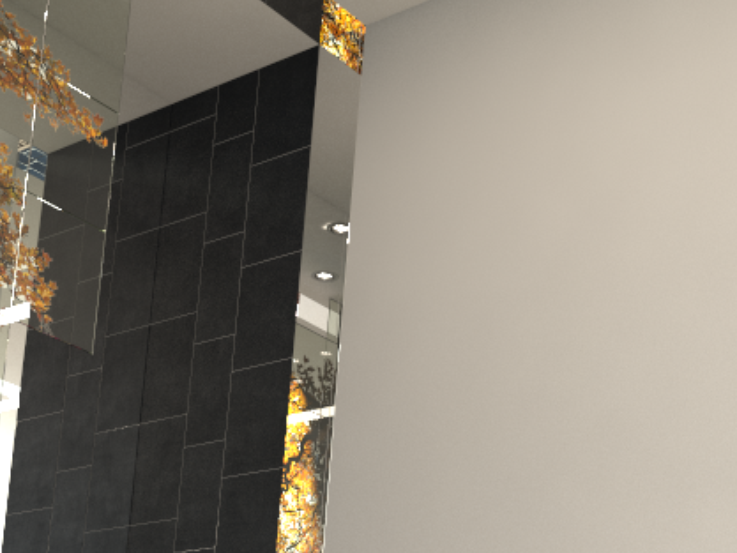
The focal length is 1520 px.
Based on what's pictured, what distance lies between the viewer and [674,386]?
617cm

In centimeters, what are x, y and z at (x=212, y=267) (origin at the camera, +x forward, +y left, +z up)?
(819, 81, 4)

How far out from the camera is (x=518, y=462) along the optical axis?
6.50 meters

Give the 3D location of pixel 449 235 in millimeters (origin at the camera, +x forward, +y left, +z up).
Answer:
(7216, -368, 168)

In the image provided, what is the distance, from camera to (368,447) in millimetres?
7056

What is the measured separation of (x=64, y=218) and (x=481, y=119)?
1956 millimetres

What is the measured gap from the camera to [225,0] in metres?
7.96

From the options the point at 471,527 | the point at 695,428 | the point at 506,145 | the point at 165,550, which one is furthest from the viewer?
the point at 165,550

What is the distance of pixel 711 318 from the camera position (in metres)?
6.18

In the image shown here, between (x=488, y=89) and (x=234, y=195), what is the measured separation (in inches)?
62.1

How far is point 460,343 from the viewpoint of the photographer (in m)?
6.94

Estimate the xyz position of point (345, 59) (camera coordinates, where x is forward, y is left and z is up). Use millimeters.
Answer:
(8089, 120, 1037)

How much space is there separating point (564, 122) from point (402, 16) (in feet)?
4.17

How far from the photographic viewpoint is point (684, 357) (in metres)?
6.19

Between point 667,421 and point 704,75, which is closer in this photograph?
point 667,421

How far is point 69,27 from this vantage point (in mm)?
7059

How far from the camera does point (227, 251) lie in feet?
26.8

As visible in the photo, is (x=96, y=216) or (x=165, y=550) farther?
(x=165, y=550)

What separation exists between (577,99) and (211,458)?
95.8 inches

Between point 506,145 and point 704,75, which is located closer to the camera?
point 704,75

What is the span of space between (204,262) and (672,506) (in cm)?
321

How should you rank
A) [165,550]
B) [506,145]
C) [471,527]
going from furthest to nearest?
[165,550]
[506,145]
[471,527]

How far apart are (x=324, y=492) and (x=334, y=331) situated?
2.62ft
